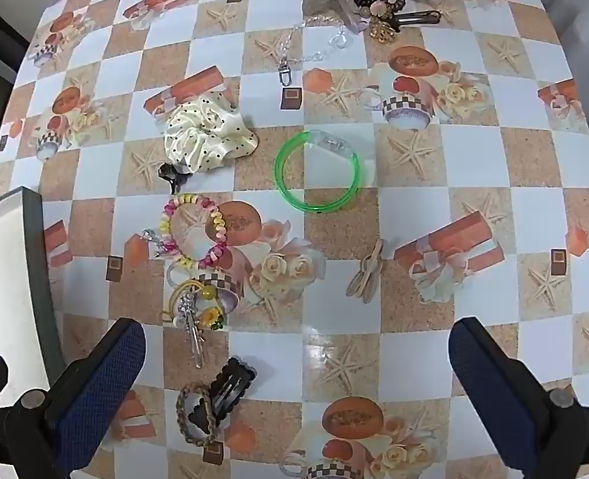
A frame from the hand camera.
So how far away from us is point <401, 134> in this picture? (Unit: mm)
Approx. 322 mm
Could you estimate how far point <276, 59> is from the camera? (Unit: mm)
Approx. 350 mm
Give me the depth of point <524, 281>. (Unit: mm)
Approx. 286 mm
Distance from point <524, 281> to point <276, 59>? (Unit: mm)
Approx. 337 mm
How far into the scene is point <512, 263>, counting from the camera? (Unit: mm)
Approx. 291 mm
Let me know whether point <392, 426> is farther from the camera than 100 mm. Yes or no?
Yes
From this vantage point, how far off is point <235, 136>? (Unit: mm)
Approx. 303 mm
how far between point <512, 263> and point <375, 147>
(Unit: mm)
Approx. 170 mm
